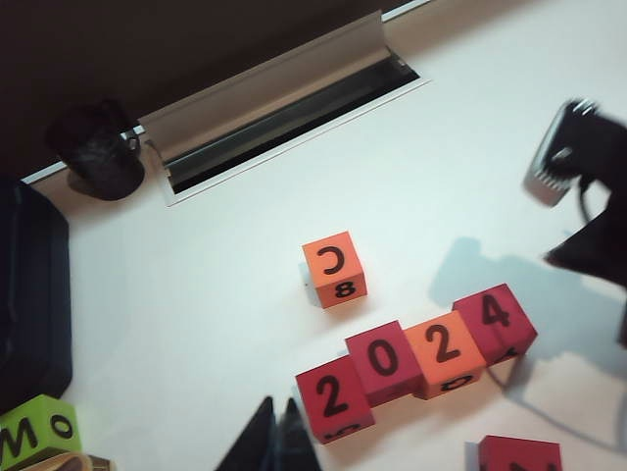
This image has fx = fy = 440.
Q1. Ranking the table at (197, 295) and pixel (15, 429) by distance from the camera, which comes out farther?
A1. the table at (197, 295)

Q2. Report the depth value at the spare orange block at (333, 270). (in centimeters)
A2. 42.9 cm

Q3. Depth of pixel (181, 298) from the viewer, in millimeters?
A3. 499 mm

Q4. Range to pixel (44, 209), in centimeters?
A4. 54.0 cm

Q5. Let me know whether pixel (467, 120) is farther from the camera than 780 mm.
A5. nope

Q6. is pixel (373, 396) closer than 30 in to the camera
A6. yep

